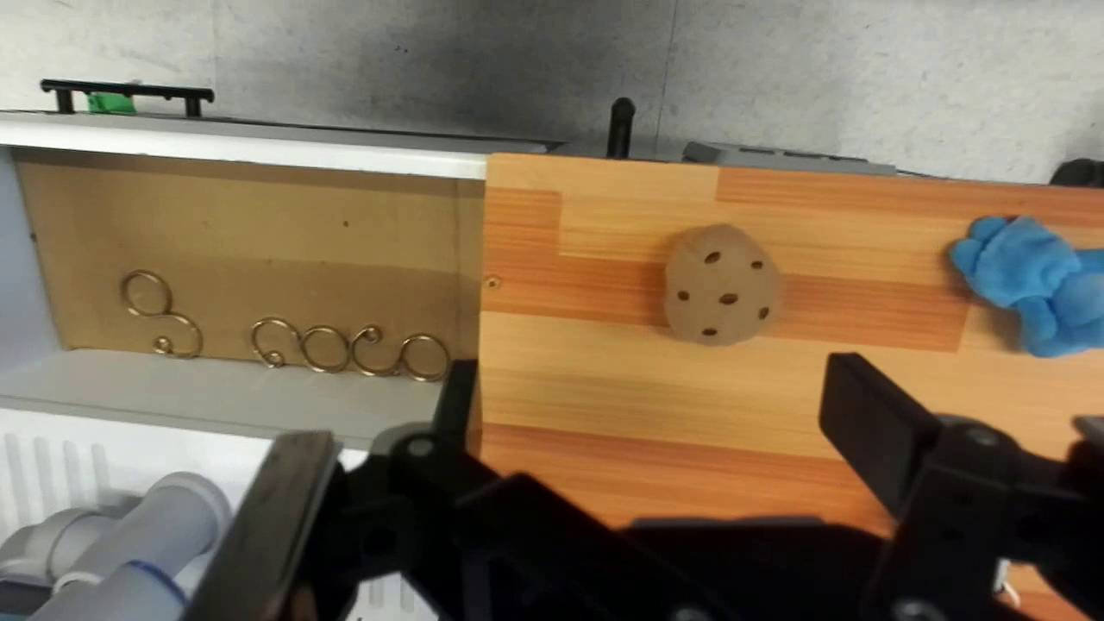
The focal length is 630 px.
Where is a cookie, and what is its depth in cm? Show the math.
Position in the image: (722, 285)
Opposite edges: (721, 345), (724, 224)
Size in the image = √((724 − 721)² + (345 − 224)²) = 121 px
Physical size ≈ 5.5 cm
Depth = focal length × physical size ÷ size in the image = 630 × 5.5 ÷ 121 = 28.6 cm
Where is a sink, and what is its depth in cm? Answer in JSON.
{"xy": [249, 216], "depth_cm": 41.3}
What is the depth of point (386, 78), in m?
0.87
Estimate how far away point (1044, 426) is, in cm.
29.8
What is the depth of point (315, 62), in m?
0.88
